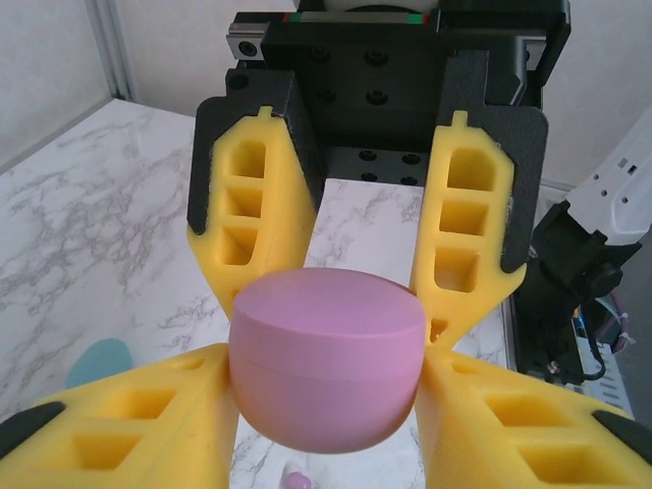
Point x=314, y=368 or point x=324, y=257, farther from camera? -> point x=324, y=257
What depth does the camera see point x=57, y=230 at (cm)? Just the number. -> 49.5
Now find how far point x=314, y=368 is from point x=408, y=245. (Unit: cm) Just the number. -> 50.2
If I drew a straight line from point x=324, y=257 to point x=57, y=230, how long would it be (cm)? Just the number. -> 33.8
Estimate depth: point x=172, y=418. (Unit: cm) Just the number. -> 5.7
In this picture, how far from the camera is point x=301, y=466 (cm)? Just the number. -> 34.1
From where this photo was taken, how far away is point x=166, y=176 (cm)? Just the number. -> 59.4
